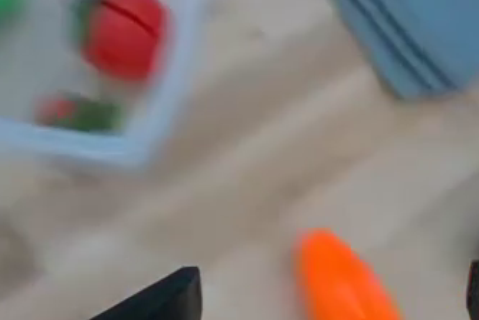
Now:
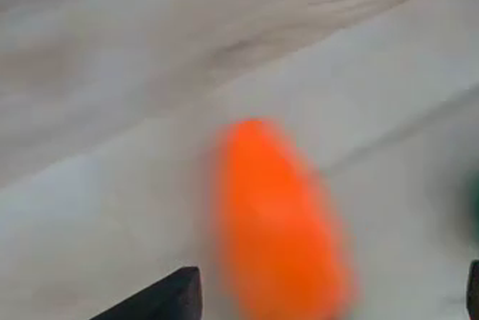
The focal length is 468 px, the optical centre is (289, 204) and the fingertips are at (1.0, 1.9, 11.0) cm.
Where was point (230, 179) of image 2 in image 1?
[308, 270]
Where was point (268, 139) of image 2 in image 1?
[327, 240]
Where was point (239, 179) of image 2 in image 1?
[314, 269]
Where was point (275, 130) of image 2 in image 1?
[331, 234]
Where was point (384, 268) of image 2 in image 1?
[427, 317]
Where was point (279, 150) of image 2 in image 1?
[336, 246]
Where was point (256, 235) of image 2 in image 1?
[332, 303]
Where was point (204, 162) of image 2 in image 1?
[286, 263]
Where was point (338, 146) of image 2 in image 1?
[375, 235]
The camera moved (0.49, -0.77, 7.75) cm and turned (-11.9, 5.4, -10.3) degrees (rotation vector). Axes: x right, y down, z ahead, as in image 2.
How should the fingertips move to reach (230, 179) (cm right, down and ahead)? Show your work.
Same point in image 1: (308, 270)
Lens distortion: small
Without the rotation = (308, 270) rotated by (11.9, -5.4, 10.3) degrees = (261, 171)
Shift in x = 261 − 230 = 31 px
Pixels from centre = 261 − 289 = -28 px
Depth = (focal length × move right − pixels from centre × move ahead) ÷ shift = (468 × 0.49 − (-28) × 7.75) ÷ 31 = (229.32 − (-217)) ÷ 31 = 446.32 ÷ 31 = 14.4 cm
Right of the camera = (x − centre x) × depth ÷ focal length = (230 − 289) × 14.4 ÷ 468 = -1.8 cm
Down from the camera = (y − centre y) × depth ÷ focal length = (179 − 204) × 14.4 ÷ 468 = -0.8 cm
From the fingertips = (right, down, depth) − fingertips = (-1.8, -0.8, 14.4) − (1.0, 1.9, 11.0) = (-2.8, -2.7, 3.4) cm
Between the fingers? no
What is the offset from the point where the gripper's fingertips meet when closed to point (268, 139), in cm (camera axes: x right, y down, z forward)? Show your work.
Same point in image 1: (327, 240)
Lens distortion: small
Without the rotation = (327, 240) rotated by (11.9, -5.4, 10.3) degrees = (285, 145)
Shift in x = 285 − 268 = 17 px
Pixels from centre = 285 − 289 = -4 px
Depth = (focal length × move right − pixels from centre × move ahead) ÷ shift = (468 × 0.49 − (-4) × 7.75) ÷ 17 = (229.32 − (-31)) ÷ 17 = 260.32 ÷ 17 = 15.3 cm
Right of the camera = (x − centre x) × depth ÷ focal length = (268 − 289) × 15.3 ÷ 468 = -0.7 cm
Down from the camera = (y − centre y) × depth ÷ focal length = (139 − 204) × 15.3 ÷ 468 = -2.1 cm
From the fingertips = (right, down, depth) − fingertips = (-0.7, -2.1, 15.3) − (1.0, 1.9, 11.0) = (-1.7, -4.0, 4.3) cm
Between the fingers? no
